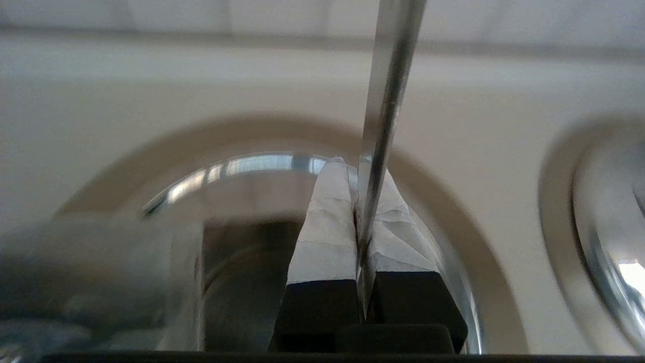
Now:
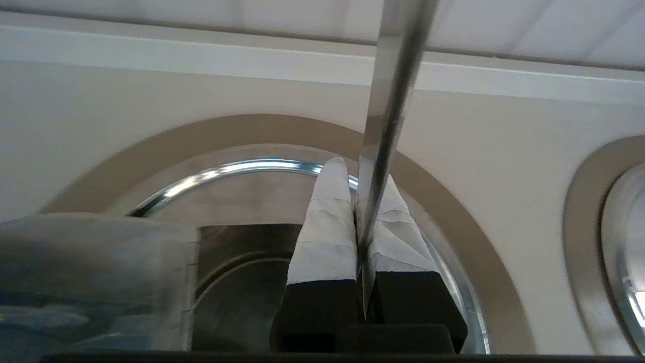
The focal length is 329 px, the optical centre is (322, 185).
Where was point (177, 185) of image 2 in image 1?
[180, 187]
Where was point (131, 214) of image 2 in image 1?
[139, 213]
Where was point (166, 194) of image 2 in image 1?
[171, 194]
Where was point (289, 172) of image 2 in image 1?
[285, 169]
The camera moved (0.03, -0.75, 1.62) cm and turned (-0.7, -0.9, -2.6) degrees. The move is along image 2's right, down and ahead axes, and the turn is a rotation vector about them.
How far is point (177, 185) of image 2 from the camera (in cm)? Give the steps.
In image 1: (180, 187)
Lens distortion: small
Corrected for the turn = (180, 187) rotated by (0.7, 0.9, 2.6) degrees = (186, 177)
Disparity in x = 186 - 177 = 9 px, too small to triangulate
Depth by eye: about 22.6 cm
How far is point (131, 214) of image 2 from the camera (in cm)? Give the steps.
In image 1: (139, 213)
Lens distortion: small
Corrected for the turn = (139, 213) rotated by (0.7, 0.9, 2.6) degrees = (145, 201)
Disparity in x = 145 - 131 = 14 px
Pixels from centre = 145 - 322 = -177 px
Depth = (focal length * move right - pixels from centre * move ahead) / disparity = (329 * 0.03 - (-177) * 1.62) / 14 = (9.87 - (-286.74)) / 14 = 296.61 / 14 = 21.2 cm
